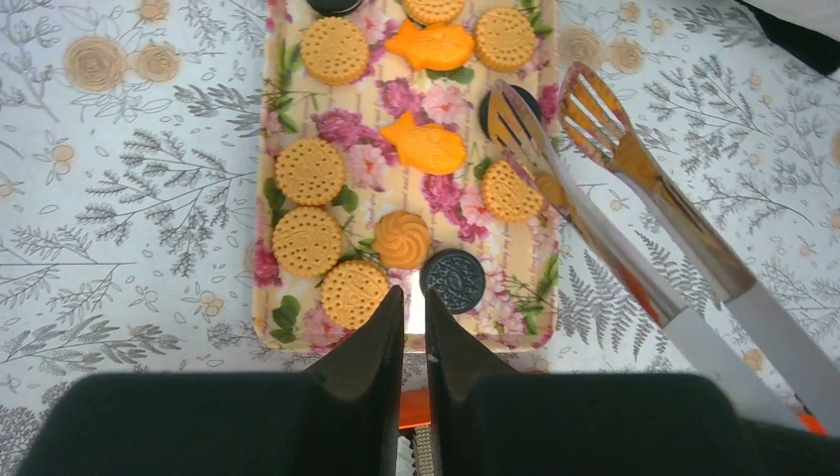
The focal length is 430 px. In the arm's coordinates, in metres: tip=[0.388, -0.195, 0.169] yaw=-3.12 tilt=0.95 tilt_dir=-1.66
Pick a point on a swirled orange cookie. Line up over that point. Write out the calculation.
Swirled orange cookie: pixel (400, 232)
Spot straight below the gripper: (385, 283)
Error right in the image ≈ 0.010 m
Error up in the image ≈ 0.036 m
Image right, in the arm's axes = (cos(yaw), sin(yaw)) = (cos(-3.12), sin(-3.12)) = (-1.000, -0.022)
Image up, in the arm's axes = (-sin(yaw), cos(yaw)) = (0.022, -1.000)
Move = error right × image right + error up × image up = 0.010 × (-1.000, -0.022) + 0.036 × (0.022, -1.000) = (-0.009, -0.036) m
Goal = tip + move = (0.388, -0.195) + (-0.009, -0.036) = (0.379, -0.231) m
Distance to move = √((-0.009)² + (-0.036)²) = 0.037 m
Lined up already (within 0.02 m)? 0.037 ≥ 0.02, so no
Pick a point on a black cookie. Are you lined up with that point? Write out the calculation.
Black cookie: pixel (453, 272)
Spot straight below the gripper: (385, 283)
Error right in the image ≈ 0.047 m
Error up in the image ≈ 0.008 m
Image right, in the arm's axes = (cos(yaw), sin(yaw)) = (cos(-3.12), sin(-3.12)) = (-1.000, -0.022)
Image up, in the arm's axes = (-sin(yaw), cos(yaw)) = (0.022, -1.000)
Move = error right × image right + error up × image up = 0.047 × (-1.000, -0.022) + 0.008 × (0.022, -1.000) = (-0.047, -0.009) m
Goal = tip + move = (0.388, -0.195) + (-0.047, -0.009) = (0.341, -0.204) m
Distance to move = √((-0.047)² + (-0.009)²) = 0.048 m
Lined up (within 0.02 m)? 0.048 ≥ 0.02, so no
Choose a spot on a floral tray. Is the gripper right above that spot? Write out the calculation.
Floral tray: pixel (340, 113)
Spot straight below the gripper: (385, 283)
Error right in the image ≈ -0.033 m
Error up in the image ≈ 0.123 m
Image right, in the arm's axes = (cos(yaw), sin(yaw)) = (cos(-3.12), sin(-3.12)) = (-1.000, -0.022)
Image up, in the arm's axes = (-sin(yaw), cos(yaw)) = (0.022, -1.000)
Move = error right × image right + error up × image up = -0.033 × (-1.000, -0.022) + 0.123 × (0.022, -1.000) = (0.036, -0.122) m
Goal = tip + move = (0.388, -0.195) + (0.036, -0.122) = (0.424, -0.317) m
Distance to move = √(0.036² + (-0.122)²) = 0.127 m
Lined up (within 0.02 m)? 0.127 ≥ 0.02, so no
